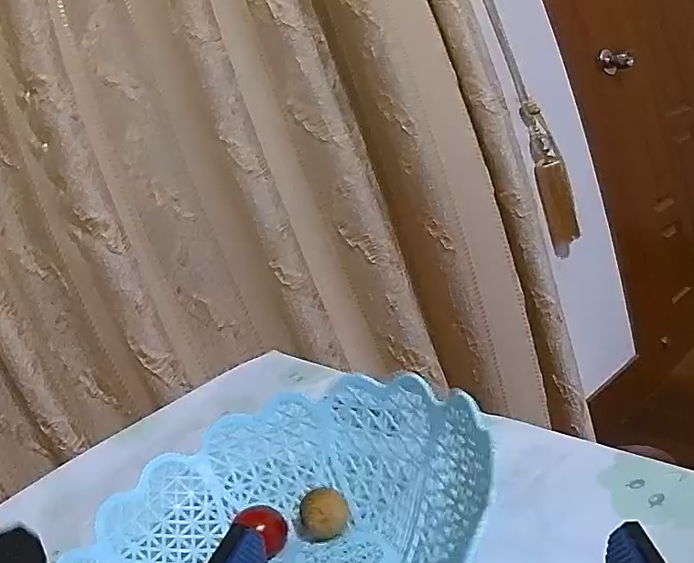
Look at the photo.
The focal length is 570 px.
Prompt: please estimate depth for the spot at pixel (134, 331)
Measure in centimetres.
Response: The depth is 67.6 centimetres.

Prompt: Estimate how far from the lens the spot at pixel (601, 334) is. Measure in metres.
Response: Estimated at 1.336 metres.

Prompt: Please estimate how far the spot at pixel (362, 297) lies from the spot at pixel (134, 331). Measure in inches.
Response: Somewhere around 14.3 inches.

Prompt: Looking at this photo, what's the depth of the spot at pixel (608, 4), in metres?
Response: The camera is 1.356 metres from the spot at pixel (608, 4).

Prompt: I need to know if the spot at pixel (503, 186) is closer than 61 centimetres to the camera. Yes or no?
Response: No

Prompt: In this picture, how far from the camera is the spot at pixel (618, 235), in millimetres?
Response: Looks like 1362 millimetres.

